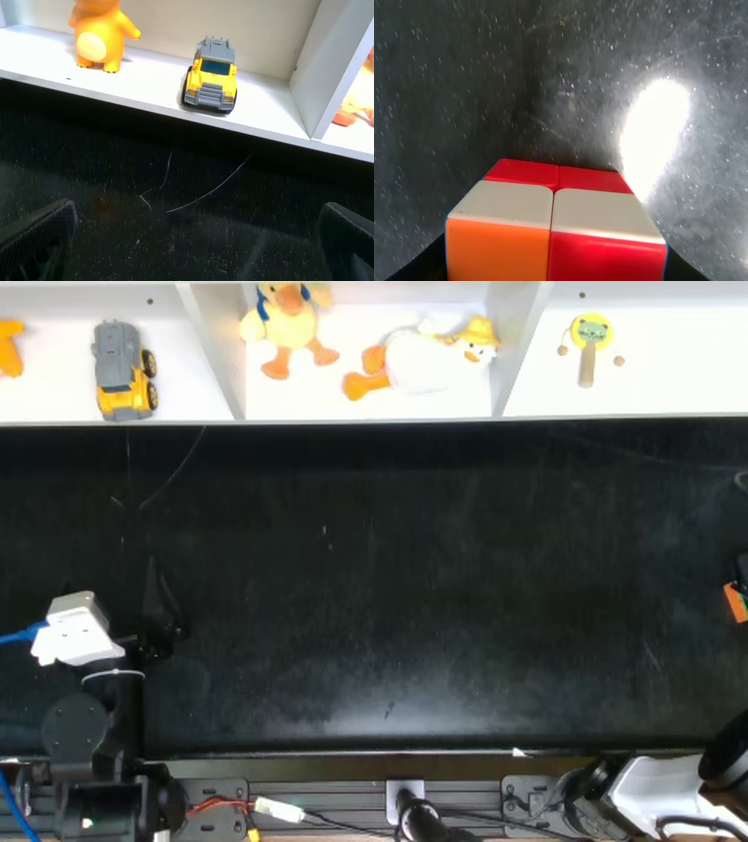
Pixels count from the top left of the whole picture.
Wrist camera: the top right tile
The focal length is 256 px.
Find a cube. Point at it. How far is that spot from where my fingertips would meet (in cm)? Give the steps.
Where the fingertips would meet: at (529, 221), depth: about 9.9 cm
Cube: at (553, 227), depth: about 6.2 cm
Forward = object depth - fingertip depth = 6.2 - 9.9 = -3.7 cm
Right of the fingertips: about 0.6 cm
Down from the fingertips: about -1.0 cm
Distance = sqrt(forward^2 + right^2 + down^2) = sqrt((-3.7)^2 + 0.6^2 + (-1.0)^2) = 3.9 cm
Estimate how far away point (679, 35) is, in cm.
9.3
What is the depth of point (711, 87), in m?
0.095
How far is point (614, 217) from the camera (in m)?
0.069
